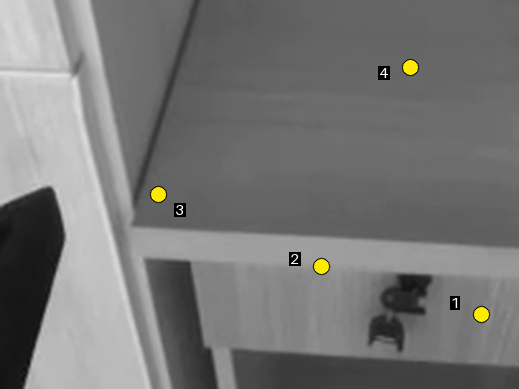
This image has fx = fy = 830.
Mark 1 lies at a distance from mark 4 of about 7.1 inches.
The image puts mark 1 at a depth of 21.3 inches.
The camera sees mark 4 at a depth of 23.3 inches.
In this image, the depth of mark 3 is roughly 20.4 inches.
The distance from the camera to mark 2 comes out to 19.6 inches.
